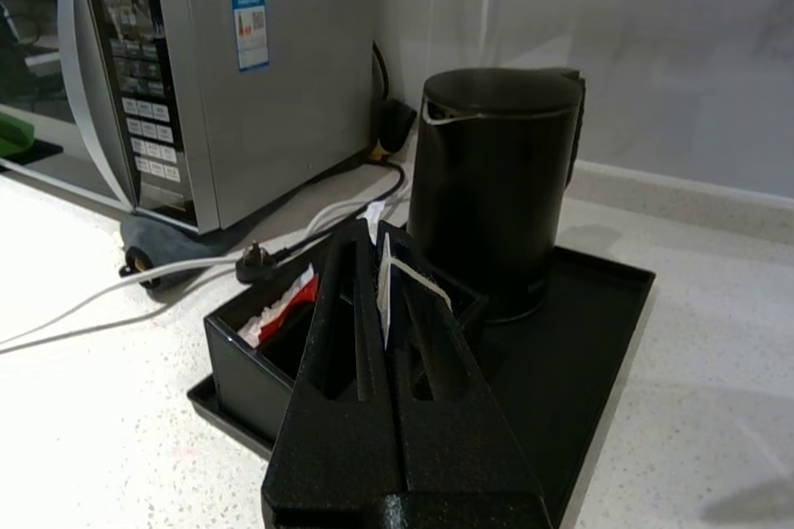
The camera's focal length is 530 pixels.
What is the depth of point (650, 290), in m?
0.457
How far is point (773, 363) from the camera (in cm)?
39.9
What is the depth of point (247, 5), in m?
0.481
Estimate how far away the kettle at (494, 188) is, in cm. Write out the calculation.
Real size: about 11.5 cm
Edges: (413, 179), (561, 197)
Size in the image = sqrt((561 - 413)^2 + (197 - 179)^2) = 149 px
Distance = focal length * real size / size in the image = 530 * 11.5 / 149 = 40.9 cm
